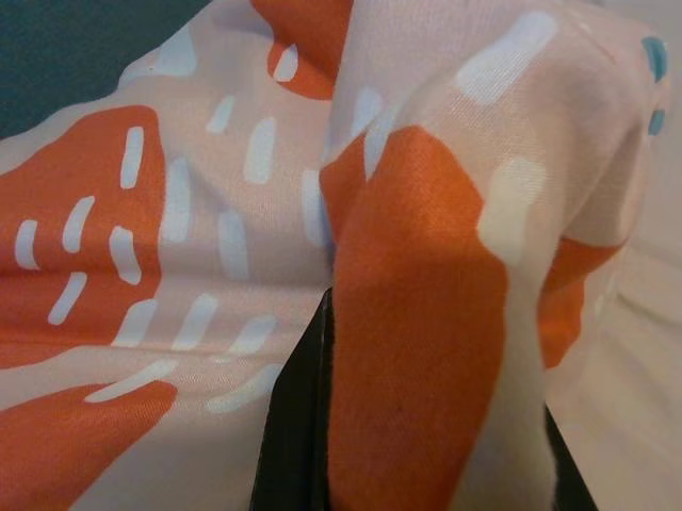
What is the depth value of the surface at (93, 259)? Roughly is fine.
About 4 inches.
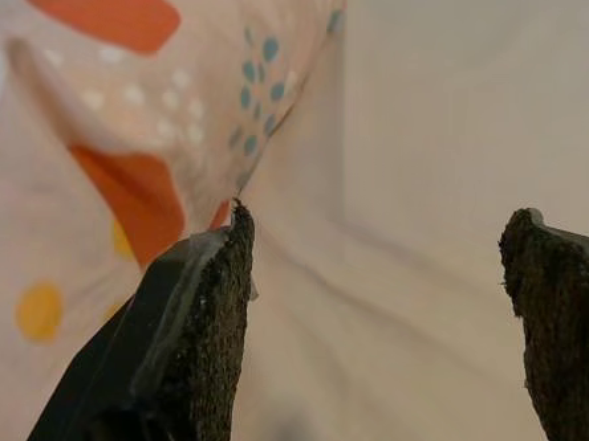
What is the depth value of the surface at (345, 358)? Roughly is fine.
About 10 inches.
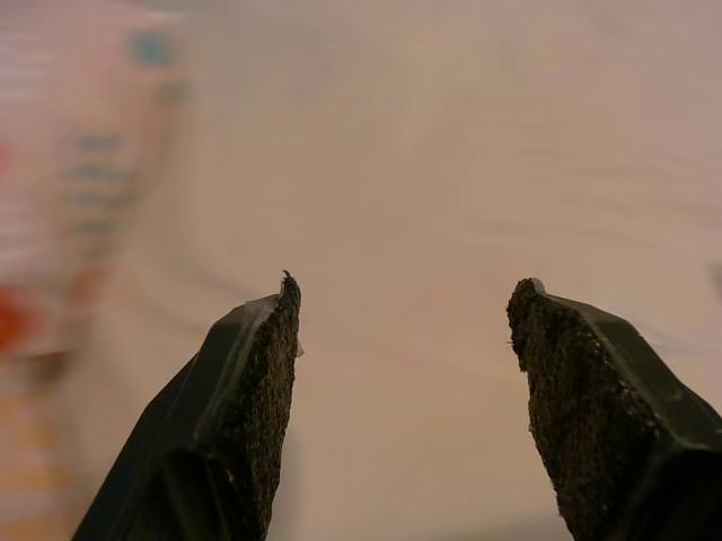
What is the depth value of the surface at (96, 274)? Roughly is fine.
About 14 inches.
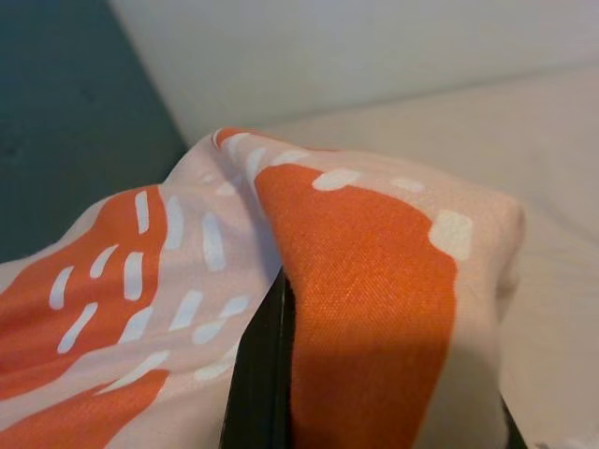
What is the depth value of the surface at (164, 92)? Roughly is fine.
About 37 inches.
